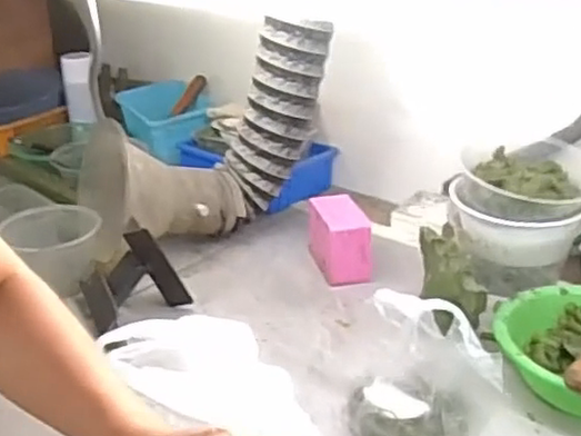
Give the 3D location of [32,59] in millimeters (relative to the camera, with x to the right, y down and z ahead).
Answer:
(-665, -410, 1833)

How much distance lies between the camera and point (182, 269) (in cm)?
105.2

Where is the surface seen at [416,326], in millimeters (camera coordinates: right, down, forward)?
(115, 101, 704)

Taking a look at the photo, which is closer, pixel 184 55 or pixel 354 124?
pixel 354 124

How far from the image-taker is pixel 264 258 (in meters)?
1.094

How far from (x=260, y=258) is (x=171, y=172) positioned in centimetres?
18.2

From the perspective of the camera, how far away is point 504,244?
0.960 metres

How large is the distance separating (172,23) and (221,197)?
0.555 m

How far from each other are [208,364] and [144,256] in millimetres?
239

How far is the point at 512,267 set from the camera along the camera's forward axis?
3.183 feet

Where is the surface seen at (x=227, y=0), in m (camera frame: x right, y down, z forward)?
(-0.122, -0.415, 1.394)

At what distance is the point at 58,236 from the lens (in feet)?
3.605

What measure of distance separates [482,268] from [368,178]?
1.268 ft

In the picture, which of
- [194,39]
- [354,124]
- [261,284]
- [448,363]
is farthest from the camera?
[194,39]

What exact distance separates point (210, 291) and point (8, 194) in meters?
0.415

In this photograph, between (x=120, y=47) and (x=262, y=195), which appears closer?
(x=262, y=195)

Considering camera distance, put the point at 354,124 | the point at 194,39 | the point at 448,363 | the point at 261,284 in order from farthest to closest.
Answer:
the point at 194,39
the point at 354,124
the point at 261,284
the point at 448,363

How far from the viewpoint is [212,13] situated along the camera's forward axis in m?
1.418

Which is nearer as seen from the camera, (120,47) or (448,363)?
(448,363)

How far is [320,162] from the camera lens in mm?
1308

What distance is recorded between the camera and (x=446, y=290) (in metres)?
0.894

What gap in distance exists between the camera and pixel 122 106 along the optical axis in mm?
1491

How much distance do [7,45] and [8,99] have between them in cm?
34.6
